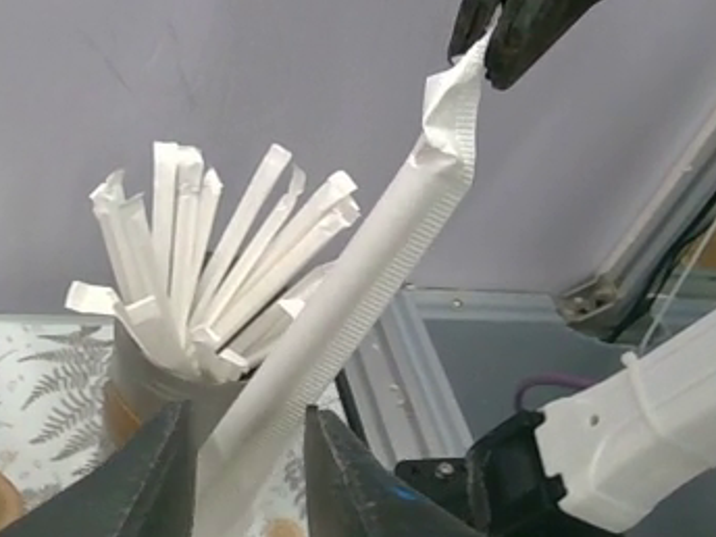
How far does the point at [506, 461] lie from the point of view of this shot?
A: 477 millimeters B: 1538 millimeters C: 2764 millimeters D: 856 millimeters
Answer:
A
How far is the point at [100, 436] to the point at [240, 304]?
A: 124 millimeters B: 47 millimeters C: 77 millimeters D: 202 millimeters
Answer:
A
How much farther into the scene does the point at [556, 329] lie than the point at [338, 461]?
A: 1069 millimeters B: 688 millimeters
Answer:
B
Tell me how far into the scene the point at [240, 304] sits, measured from the camera.
A: 64 millimeters B: 125 millimeters C: 481 millimeters D: 245 millimeters
Answer:
C
is the point at [100, 436] nearer to camera compared to the point at [338, 59]
A: No B: Yes
Answer:
B
How far into the scene is the point at [75, 275], counting from the camera?
A: 341 millimeters B: 185 millimeters C: 628 millimeters D: 101 millimeters
Answer:
C
